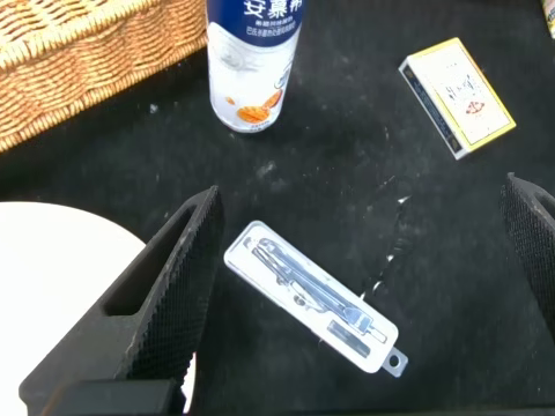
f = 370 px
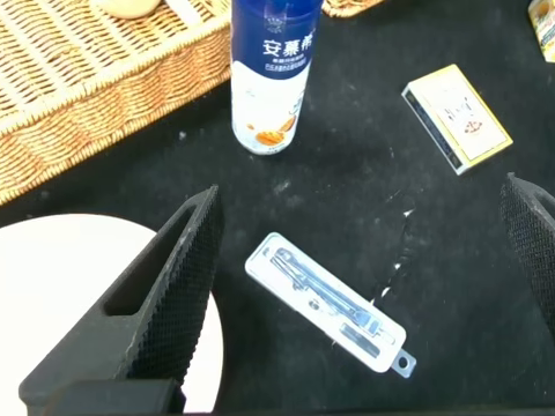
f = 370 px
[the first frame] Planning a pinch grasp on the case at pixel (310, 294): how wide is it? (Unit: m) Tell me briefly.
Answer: The case at pixel (310, 294): about 0.036 m.
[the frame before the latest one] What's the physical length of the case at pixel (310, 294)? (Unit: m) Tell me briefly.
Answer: It's about 0.127 m long.
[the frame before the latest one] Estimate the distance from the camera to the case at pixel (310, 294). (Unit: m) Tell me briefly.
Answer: I'd estimate 0.245 m.
